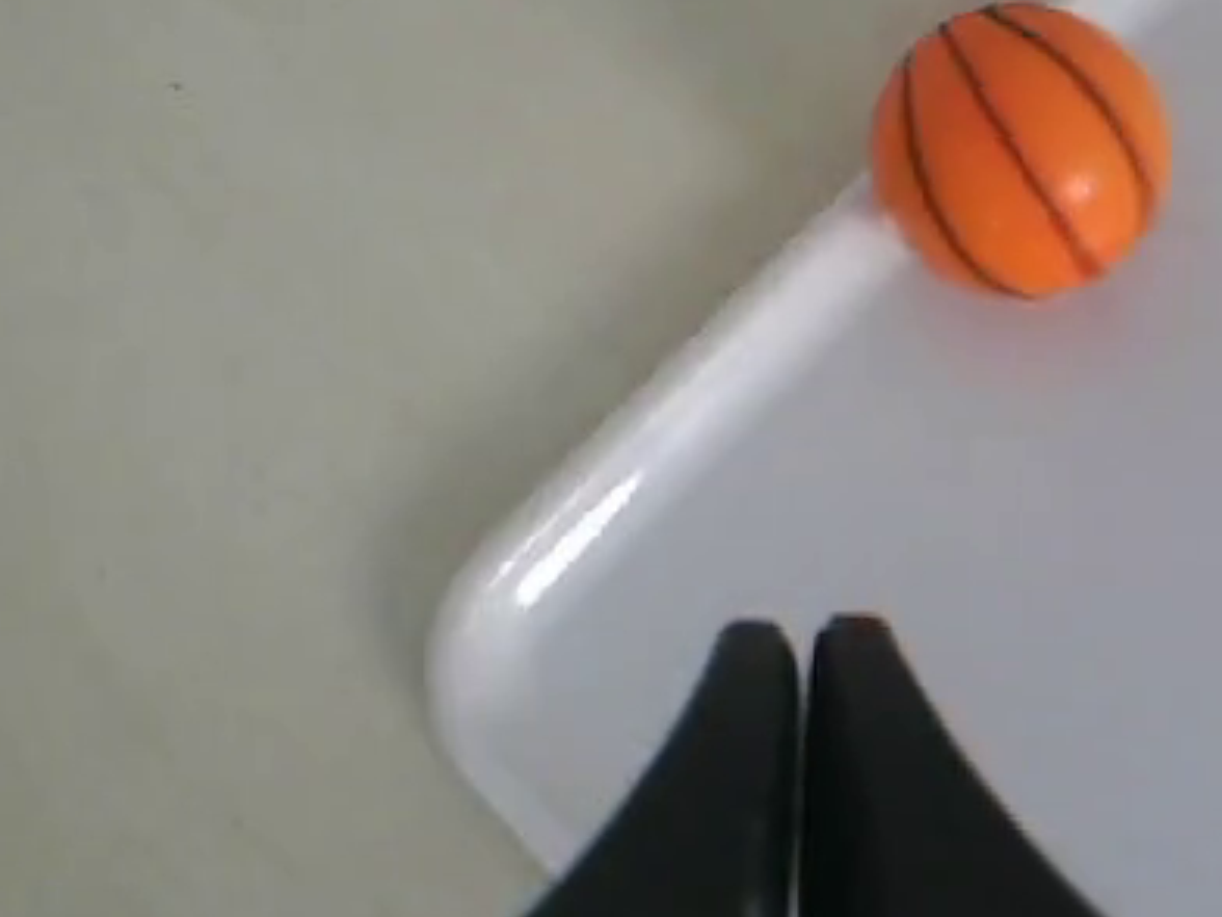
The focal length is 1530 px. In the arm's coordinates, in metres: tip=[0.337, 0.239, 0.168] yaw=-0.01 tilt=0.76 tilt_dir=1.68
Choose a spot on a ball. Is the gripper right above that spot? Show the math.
Ball: pixel (1024, 151)
Spot straight below the gripper: (897, 865)
Error right in the image ~ 0.026 m
Error up in the image ~ 0.120 m
Image right, in the arm's axes = (cos(yaw), sin(yaw)) = (cos(-0.01), sin(-0.01)) = (1.000, -0.010)
Image up, in the arm's axes = (-sin(yaw), cos(yaw)) = (0.010, 1.000)
Move = error right * image right + error up * image up = 0.026 * (1.000, -0.010) + 0.120 * (0.010, 1.000) = (0.027, 0.120) m
Goal = tip + move = (0.337, 0.239) + (0.027, 0.120) = (0.364, 0.359) m
Distance to move = sqrt(0.027**2 + 0.120**2) = 0.123 m
Lined up (within 0.02 m)? 0.123 >= 0.02, so no
